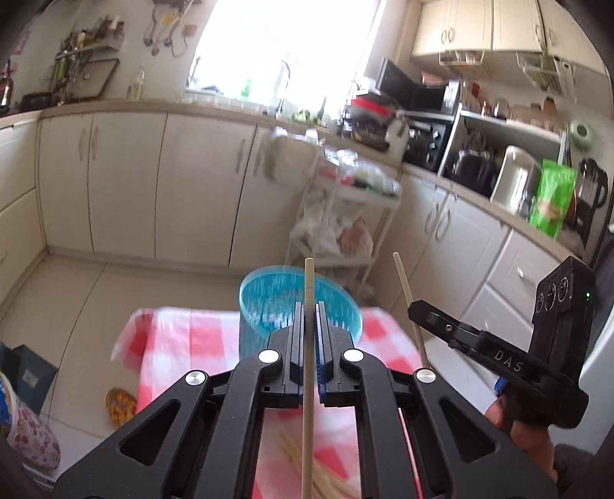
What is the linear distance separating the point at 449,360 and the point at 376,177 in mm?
701

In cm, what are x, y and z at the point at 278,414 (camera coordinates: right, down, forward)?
(-3.6, 21.9, 25.8)

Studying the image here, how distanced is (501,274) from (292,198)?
89.2 cm

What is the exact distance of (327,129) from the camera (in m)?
0.960

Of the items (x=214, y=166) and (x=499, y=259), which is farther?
(x=214, y=166)

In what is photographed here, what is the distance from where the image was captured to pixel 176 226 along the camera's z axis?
3.032ft

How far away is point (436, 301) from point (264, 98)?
1.464m

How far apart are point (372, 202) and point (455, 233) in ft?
1.215

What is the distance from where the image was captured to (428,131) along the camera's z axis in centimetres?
108.7

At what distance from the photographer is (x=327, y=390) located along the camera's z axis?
6.7 centimetres

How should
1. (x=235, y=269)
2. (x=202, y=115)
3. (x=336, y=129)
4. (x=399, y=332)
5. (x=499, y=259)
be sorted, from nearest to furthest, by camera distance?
1. (x=399, y=332)
2. (x=499, y=259)
3. (x=202, y=115)
4. (x=235, y=269)
5. (x=336, y=129)

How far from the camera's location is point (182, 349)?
11.63 inches

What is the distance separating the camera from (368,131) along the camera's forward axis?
3.597ft

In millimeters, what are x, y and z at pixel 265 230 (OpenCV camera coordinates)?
(-181, -86, 1066)

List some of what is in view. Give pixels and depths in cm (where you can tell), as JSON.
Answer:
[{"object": "box", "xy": [27, 369]}, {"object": "red-and-white checked tablecloth", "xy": [180, 338], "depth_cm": 31.0}, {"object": "wooden chopstick", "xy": [308, 276]}, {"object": "turquoise cut-out basket", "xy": [269, 303], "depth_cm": 28.6}]

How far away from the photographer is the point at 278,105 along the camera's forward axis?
1.166m

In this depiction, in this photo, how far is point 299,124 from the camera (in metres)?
0.846

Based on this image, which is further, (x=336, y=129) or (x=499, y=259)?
(x=336, y=129)
